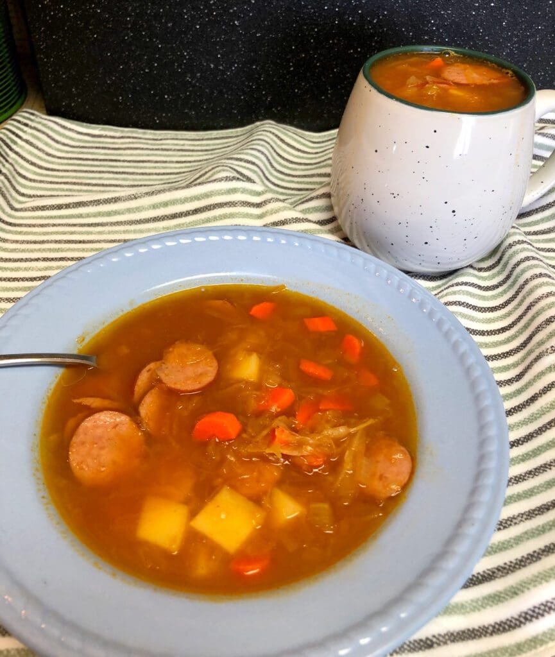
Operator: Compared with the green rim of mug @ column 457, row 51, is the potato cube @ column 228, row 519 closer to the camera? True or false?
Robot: true
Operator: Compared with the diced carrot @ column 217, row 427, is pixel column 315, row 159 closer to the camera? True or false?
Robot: false
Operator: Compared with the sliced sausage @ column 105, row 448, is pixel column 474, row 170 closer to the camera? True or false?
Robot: false
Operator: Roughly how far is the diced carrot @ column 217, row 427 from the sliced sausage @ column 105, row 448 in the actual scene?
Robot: Roughly 4.7 cm in a straight line.
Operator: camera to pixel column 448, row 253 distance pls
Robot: That's 46.5 cm.
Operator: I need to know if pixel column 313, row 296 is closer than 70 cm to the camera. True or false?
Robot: true
